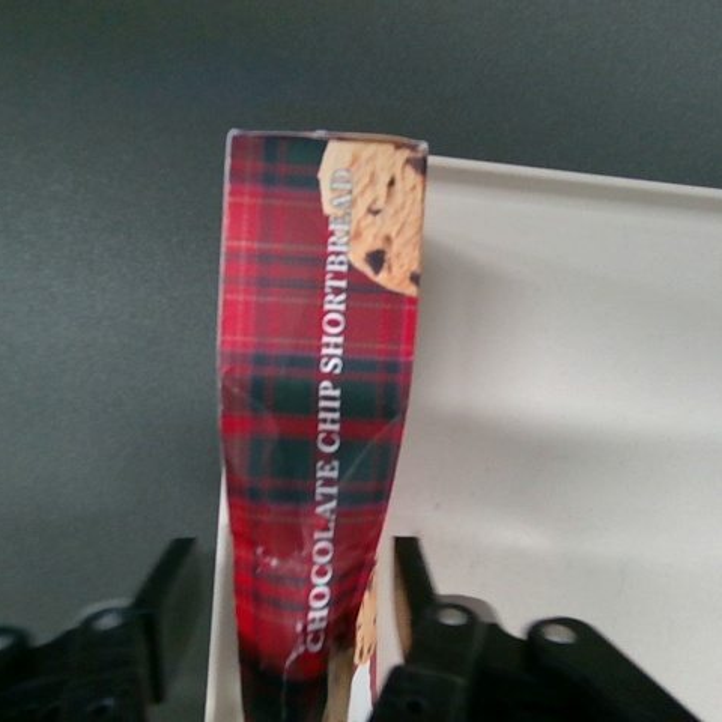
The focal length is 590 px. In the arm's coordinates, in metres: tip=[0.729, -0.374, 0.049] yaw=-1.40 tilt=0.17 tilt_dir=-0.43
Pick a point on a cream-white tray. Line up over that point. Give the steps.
Cream-white tray: at (597, 423)
Where the gripper would land: (288, 555)
Error right in the picture ≈ 0.113 m
Error up in the picture ≈ 0.031 m
Picture right, in the arm's axes = (cos(yaw), sin(yaw)) = (cos(-1.40), sin(-1.40)) = (0.170, -0.985)
Picture up, in the arm's axes = (-sin(yaw), cos(yaw)) = (0.985, 0.170)
Move = error right · picture right + error up · picture up = 0.113 · (0.170, -0.985) + 0.031 · (0.985, 0.170) = (0.050, -0.106) m
Goal = tip + move = (0.729, -0.374) + (0.050, -0.106) = (0.779, -0.480) m
Length of the move = √(0.050² + (-0.106)²) = 0.117 m
Lined up to begin with (within 0.02 m)? 0.117 ≥ 0.02, so no
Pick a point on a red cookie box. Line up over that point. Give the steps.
Red cookie box: at (316, 406)
Where the gripper would land: (288, 555)
Error right in the picture ≈ 0.005 m
Error up in the picture ≈ 0.047 m
Picture right, in the arm's axes = (cos(yaw), sin(yaw)) = (cos(-1.40), sin(-1.40)) = (0.170, -0.985)
Picture up, in the arm's axes = (-sin(yaw), cos(yaw)) = (0.985, 0.170)
Move = error right · picture right + error up · picture up = 0.005 · (0.170, -0.985) + 0.047 · (0.985, 0.170) = (0.047, 0.003) m
Goal = tip + move = (0.729, -0.374) + (0.047, 0.003) = (0.776, -0.371) m
Length of the move = √(0.047² + 0.003²) = 0.047 m
Lined up to begin with (within 0.02 m)? 0.047 ≥ 0.02, so no
